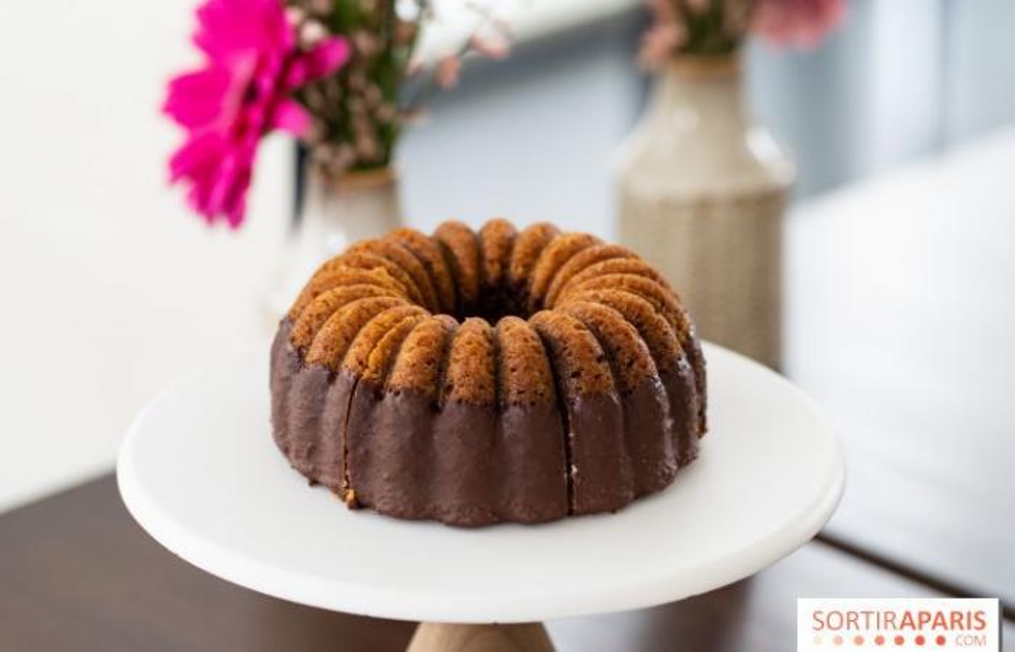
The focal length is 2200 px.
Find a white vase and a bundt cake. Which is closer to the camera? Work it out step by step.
White vase: pixel (711, 202), depth ≈ 133.3 cm
Bundt cake: pixel (489, 375), depth ≈ 90.1 cm
Comparison: 90.1 < 133.3
Answer: bundt cake
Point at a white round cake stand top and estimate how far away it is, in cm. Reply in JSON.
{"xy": [495, 567], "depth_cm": 85.8}
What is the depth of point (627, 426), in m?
0.918
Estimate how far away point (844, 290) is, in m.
1.461
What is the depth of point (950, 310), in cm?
141.0
